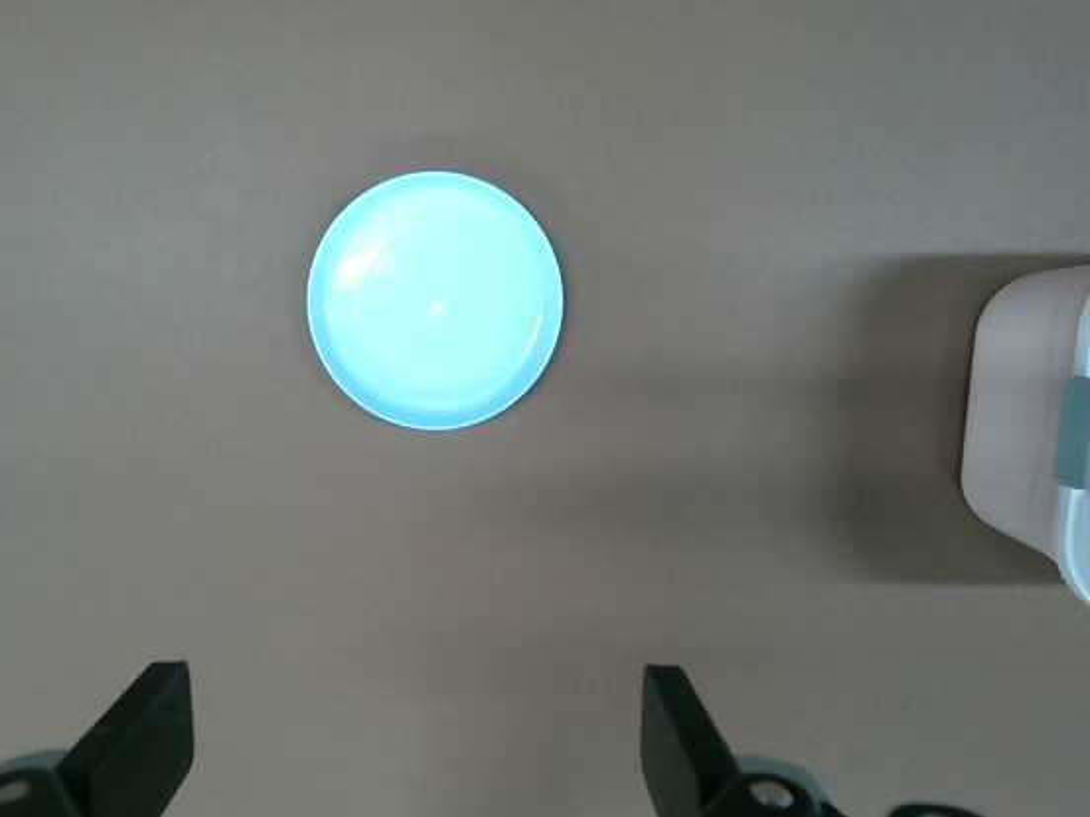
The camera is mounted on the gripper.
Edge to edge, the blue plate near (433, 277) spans 18.5 centimetres.
